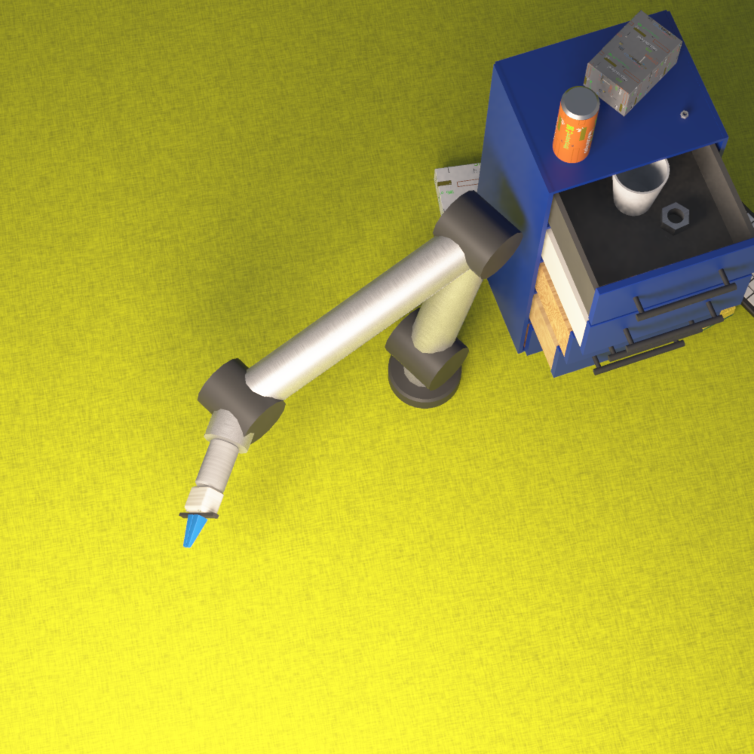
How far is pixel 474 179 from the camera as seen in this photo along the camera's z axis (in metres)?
3.819

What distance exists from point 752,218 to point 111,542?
1.196 m

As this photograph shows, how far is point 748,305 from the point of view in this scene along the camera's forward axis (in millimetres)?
3765

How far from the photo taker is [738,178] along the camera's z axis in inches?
152.41

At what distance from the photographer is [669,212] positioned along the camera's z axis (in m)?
3.311

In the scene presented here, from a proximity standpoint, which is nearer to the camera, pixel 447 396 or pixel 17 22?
pixel 447 396

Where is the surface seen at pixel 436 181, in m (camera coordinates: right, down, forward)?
(0.100, -0.328, 3.822)

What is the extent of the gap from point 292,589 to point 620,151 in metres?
0.879

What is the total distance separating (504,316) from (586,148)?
1.987ft

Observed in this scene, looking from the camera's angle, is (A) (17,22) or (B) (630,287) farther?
(A) (17,22)

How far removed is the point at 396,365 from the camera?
145.27 inches

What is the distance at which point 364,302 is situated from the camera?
3386 mm

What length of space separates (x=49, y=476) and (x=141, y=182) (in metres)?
0.544

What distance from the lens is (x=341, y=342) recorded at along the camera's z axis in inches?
133.70

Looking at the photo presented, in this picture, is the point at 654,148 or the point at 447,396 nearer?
the point at 654,148

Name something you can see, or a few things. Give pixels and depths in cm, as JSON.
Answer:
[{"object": "box", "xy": [632, 62], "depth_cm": 321.8}, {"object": "nut", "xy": [674, 211], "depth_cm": 331.2}]

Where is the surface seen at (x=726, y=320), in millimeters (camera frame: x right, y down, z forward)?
(578, -93, 3770)

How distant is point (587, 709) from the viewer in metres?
3.514
